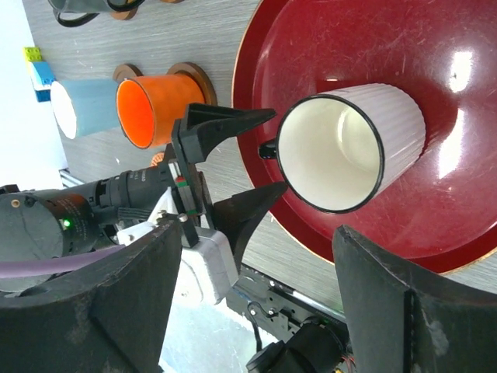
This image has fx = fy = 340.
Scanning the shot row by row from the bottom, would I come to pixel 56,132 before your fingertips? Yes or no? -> No.
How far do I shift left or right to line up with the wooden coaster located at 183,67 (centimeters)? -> 10.3 cm to the left, more or less.
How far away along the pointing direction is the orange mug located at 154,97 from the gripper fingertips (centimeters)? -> The orange mug located at 154,97: 25.0 cm.
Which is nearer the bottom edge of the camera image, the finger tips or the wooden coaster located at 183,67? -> The finger tips are nearer the bottom of the camera image than the wooden coaster located at 183,67.
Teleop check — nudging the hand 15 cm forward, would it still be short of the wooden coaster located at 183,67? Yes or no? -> yes
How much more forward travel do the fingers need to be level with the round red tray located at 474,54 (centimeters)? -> Looks like 14.9 cm.
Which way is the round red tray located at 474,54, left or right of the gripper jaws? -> Looks like right.
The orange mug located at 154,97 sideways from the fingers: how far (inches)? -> About 4.8 in to the left, I think.
